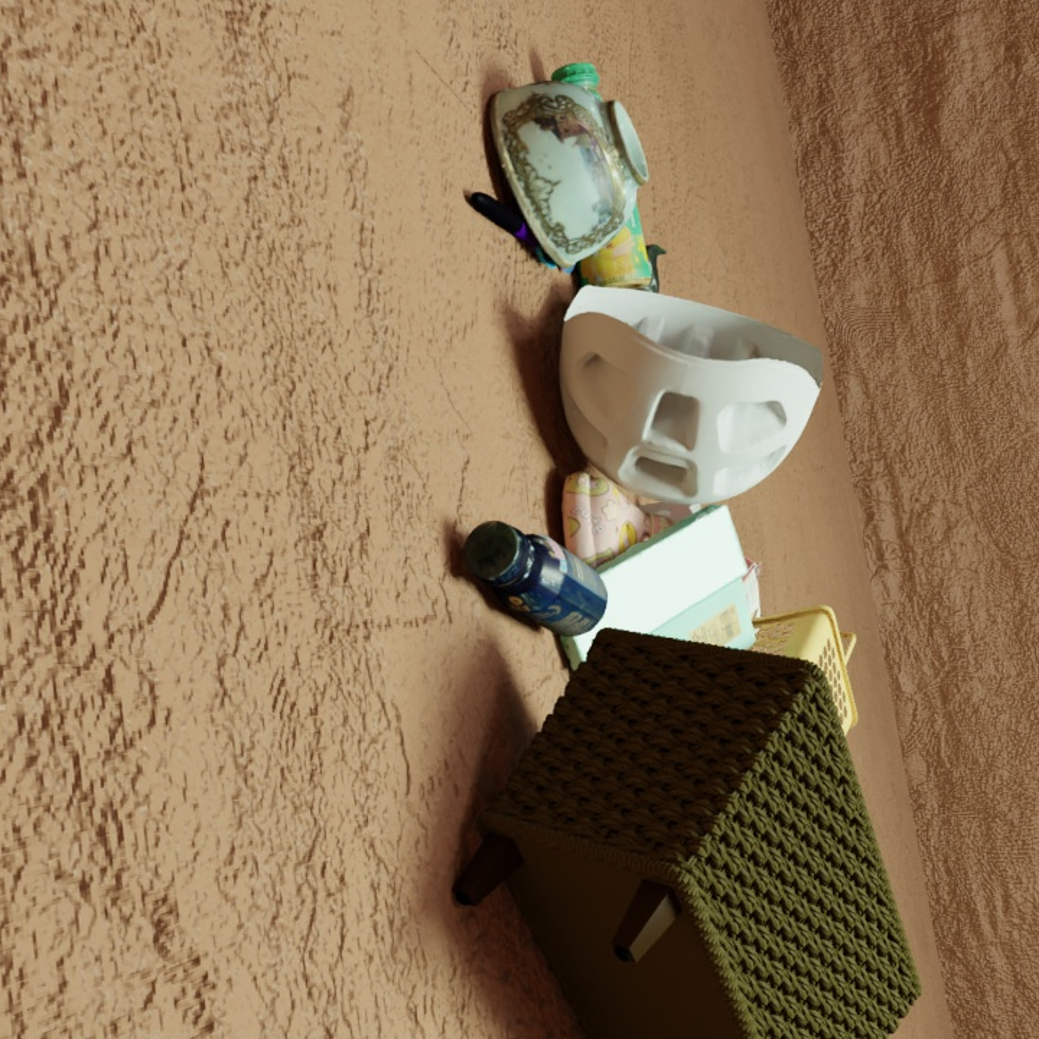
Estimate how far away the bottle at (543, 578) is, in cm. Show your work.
Edges: (469, 533), (599, 622)
True size across the line of sight ≈ 10.9 cm
Apparent size = √((599 − 469)² + (622 − 533)²) = 158 px
Focal length ≈ 1320 px
Depth = focal length × true size ÷ apparent size = 1320 × 10.9 ÷ 158 = 91.1 cm
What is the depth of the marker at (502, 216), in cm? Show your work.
Edges: (467, 195), (538, 245)
True size across the line of sight ≈ 7.0 cm
Apparent size = √((538 − 467)² + (245 − 195)²) = 87 px
Depth = focal length × true size ÷ apparent size = 1320 × 7.0 ÷ 87 = 106.2 cm
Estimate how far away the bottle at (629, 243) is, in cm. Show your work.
Edges: (591, 63), (619, 288)
True size across the line of sight ≈ 21.3 cm
Apparent size = √((619 − 591)² + (288 − 63)²) = 227 px
Depth = focal length × true size ÷ apparent size = 1320 × 21.3 ÷ 227 = 123.9 cm
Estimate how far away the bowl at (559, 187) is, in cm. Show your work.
Edges: (525, 85), (599, 251)
True size across the line of sight ≈ 15.4 cm
Apparent size = √((599 − 525)² + (251 − 85)²) = 182 px
Depth = focal length × true size ÷ apparent size = 1320 × 15.4 ÷ 182 = 111.7 cm
